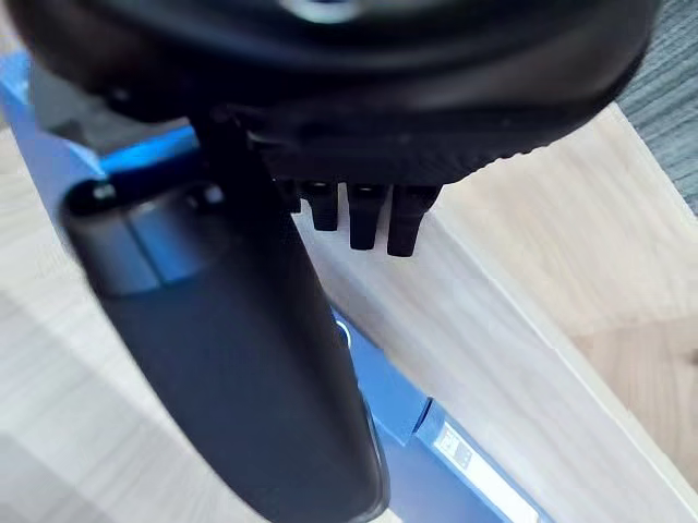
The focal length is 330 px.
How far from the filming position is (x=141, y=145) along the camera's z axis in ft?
0.15

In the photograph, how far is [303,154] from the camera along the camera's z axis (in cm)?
6.4

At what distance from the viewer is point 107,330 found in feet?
1.15

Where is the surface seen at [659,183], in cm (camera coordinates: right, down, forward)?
(39.5, -10.5, 42.5)

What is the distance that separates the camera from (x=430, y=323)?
0.15 metres

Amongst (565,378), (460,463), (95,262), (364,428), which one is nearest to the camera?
(95,262)

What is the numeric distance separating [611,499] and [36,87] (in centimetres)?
25.0

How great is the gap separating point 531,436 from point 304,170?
0.554ft

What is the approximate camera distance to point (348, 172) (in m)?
0.07

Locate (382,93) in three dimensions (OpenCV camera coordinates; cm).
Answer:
(0.4, -2.6, 5.0)

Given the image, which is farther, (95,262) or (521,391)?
(521,391)

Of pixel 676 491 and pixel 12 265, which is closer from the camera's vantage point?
pixel 676 491

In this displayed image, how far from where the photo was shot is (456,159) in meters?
0.07

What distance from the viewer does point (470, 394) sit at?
0.17m

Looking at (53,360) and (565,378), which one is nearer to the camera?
(565,378)

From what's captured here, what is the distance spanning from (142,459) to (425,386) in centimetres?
32.5

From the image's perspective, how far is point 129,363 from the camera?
0.35 m

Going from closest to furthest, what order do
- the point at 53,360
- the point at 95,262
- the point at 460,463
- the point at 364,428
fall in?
the point at 95,262
the point at 364,428
the point at 460,463
the point at 53,360

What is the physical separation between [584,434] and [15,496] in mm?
451

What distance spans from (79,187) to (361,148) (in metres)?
0.04

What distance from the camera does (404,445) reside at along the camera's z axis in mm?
150

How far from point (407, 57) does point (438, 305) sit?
4.45 inches

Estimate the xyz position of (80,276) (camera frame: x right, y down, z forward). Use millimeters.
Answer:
(-298, 13, 355)
